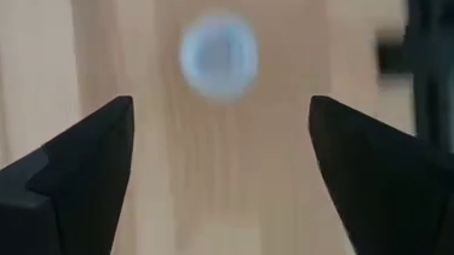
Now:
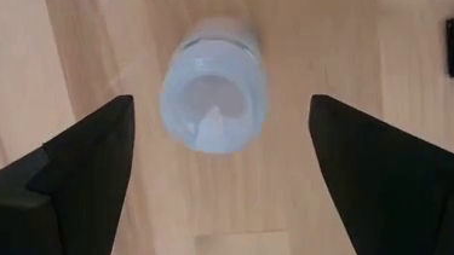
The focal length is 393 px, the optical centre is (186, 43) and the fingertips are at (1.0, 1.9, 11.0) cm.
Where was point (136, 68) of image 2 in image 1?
[140, 71]
